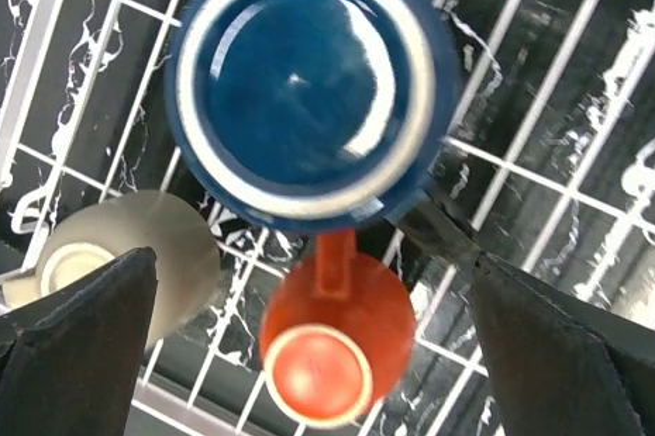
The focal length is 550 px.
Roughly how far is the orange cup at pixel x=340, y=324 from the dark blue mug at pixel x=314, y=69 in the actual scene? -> From the orange cup at pixel x=340, y=324 to the dark blue mug at pixel x=314, y=69 it is 0.089 metres.
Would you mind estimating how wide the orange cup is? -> The true width of the orange cup is 0.069 metres.
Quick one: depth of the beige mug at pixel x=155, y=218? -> The distance between the lens and the beige mug at pixel x=155, y=218 is 0.223 metres.
